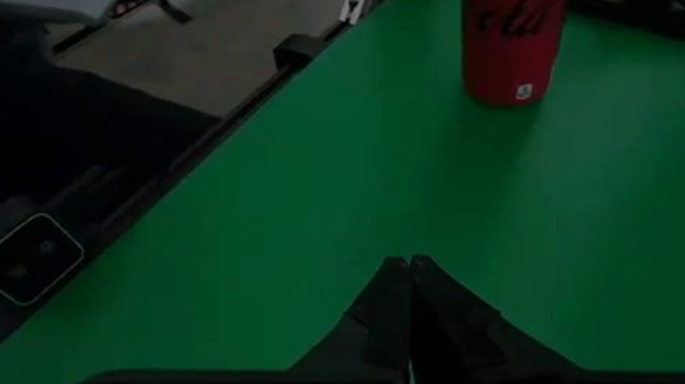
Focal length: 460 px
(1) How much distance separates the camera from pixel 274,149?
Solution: Roughly 12.8 in.
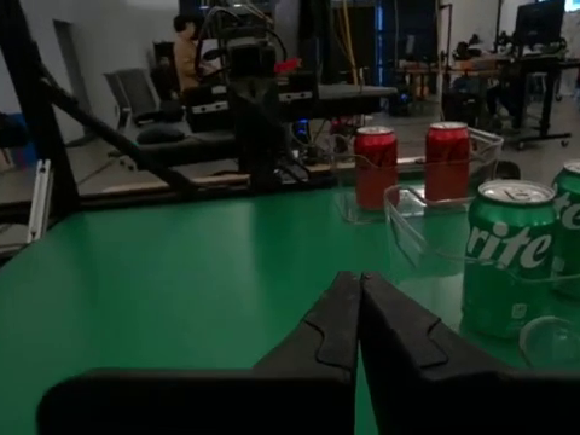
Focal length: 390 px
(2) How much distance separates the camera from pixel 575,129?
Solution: Roughly 154.3 in.
